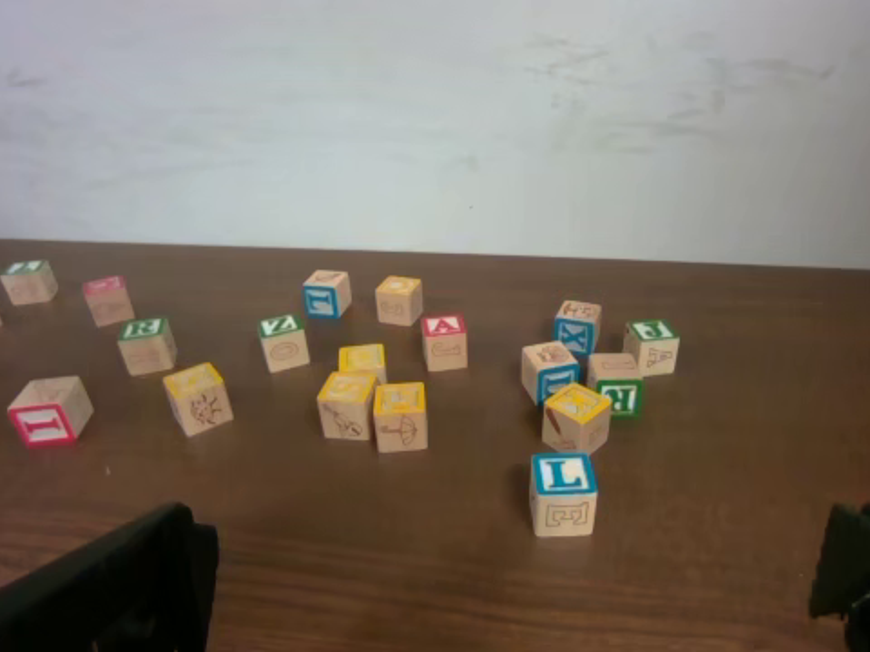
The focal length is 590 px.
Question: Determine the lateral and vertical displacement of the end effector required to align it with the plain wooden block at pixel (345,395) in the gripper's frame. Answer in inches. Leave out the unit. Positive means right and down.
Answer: (-3.5, 4.8)

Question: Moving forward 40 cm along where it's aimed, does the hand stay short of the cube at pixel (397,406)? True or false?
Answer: false

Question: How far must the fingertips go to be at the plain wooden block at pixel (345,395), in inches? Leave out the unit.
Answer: 11.2

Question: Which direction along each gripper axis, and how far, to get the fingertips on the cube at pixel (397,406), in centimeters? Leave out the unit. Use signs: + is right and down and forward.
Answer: (-5.6, 12.1, 23.0)

